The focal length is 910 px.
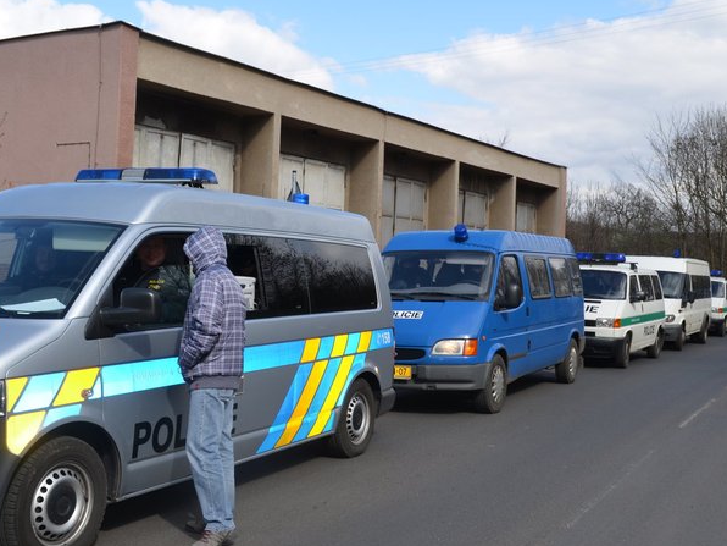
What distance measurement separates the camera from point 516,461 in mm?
8745

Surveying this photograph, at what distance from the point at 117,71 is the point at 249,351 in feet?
35.8

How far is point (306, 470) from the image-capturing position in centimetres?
816

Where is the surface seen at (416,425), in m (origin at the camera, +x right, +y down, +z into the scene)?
(0.62, 1.78, 10.69)

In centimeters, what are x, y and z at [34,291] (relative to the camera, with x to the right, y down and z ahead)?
(-199, 11, 563)

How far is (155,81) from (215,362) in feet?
42.0

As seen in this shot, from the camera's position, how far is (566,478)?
805 centimetres

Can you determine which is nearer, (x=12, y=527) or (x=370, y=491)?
(x=12, y=527)

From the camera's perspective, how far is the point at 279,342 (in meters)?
7.20

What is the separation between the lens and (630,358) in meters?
20.1

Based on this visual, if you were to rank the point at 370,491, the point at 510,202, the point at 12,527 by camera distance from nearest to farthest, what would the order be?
1. the point at 12,527
2. the point at 370,491
3. the point at 510,202

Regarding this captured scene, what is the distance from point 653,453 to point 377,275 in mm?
3356

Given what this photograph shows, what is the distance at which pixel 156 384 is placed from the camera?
19.6ft

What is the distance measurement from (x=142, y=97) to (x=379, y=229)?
28.9ft

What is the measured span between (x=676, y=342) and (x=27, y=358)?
2033 cm

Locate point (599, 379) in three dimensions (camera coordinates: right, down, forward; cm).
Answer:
(416, 187, 1592)

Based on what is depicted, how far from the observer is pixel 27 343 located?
5.12 meters

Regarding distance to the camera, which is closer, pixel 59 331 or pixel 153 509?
pixel 59 331

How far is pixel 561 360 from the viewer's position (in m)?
14.7

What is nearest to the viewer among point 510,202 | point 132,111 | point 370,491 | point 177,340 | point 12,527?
point 12,527

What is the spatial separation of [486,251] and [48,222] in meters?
7.08

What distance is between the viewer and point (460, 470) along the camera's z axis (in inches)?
326

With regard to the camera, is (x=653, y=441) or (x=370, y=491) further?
(x=653, y=441)
